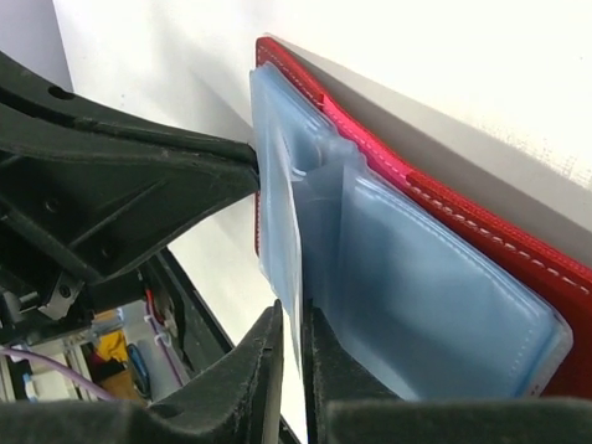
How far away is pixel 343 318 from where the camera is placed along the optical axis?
0.469 ft

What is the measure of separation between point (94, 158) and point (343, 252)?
9.9 cm

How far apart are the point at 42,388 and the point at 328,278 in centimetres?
268.7

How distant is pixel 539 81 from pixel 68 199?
0.17 meters

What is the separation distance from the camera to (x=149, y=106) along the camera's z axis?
343 millimetres

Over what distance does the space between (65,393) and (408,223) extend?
2655 mm

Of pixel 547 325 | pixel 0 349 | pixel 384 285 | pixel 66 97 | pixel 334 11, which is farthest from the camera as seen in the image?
pixel 0 349

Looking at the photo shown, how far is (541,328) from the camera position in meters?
0.09

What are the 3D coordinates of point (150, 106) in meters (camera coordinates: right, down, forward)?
(-0.099, -0.079, 0.343)

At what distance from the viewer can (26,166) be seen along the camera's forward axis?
18.0 cm

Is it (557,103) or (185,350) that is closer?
(557,103)

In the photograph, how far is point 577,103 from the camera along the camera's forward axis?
3.55 inches

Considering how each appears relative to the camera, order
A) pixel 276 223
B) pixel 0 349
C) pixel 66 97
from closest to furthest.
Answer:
pixel 276 223 → pixel 66 97 → pixel 0 349

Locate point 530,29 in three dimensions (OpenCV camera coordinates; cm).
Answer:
(4.6, -3.7, 9.5)

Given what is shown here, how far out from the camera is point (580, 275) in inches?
3.46

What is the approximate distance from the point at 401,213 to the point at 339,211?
25 millimetres

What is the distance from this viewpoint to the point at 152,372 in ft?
2.50

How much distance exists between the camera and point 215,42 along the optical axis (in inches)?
8.79

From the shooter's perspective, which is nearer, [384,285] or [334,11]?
[384,285]

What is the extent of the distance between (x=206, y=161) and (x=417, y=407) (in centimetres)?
16.6

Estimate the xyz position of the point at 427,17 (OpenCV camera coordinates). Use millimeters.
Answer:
(31, -48, 116)

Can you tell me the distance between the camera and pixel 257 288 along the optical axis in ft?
0.86

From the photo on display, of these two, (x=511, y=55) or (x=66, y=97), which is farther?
(x=66, y=97)
